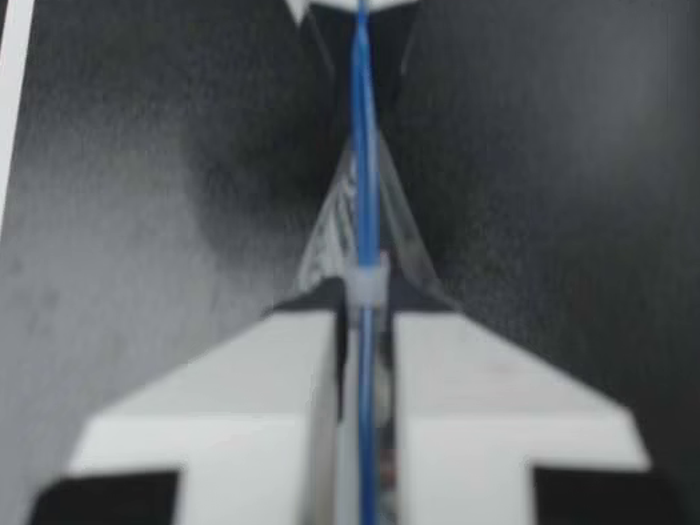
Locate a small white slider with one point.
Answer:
[364, 287]

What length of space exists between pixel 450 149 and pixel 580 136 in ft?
0.17

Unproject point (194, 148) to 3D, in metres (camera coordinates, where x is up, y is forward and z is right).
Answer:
(0.043, 0.324, -0.059)

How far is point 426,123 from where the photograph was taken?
13.04 inches

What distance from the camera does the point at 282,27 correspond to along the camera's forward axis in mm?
342

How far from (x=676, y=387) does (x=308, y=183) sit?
0.500 ft

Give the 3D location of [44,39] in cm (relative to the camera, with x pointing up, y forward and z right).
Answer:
(8.9, 33.8, -12.1)

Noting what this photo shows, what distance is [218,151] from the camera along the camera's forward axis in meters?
0.32

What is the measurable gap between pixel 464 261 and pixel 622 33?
0.397 ft

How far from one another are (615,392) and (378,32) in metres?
0.17

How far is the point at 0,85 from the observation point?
1.083 ft

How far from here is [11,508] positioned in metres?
0.28

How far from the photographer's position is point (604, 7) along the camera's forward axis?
0.35m

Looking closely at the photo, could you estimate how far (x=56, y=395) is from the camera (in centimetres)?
29.2

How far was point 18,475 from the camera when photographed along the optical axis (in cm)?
28.3
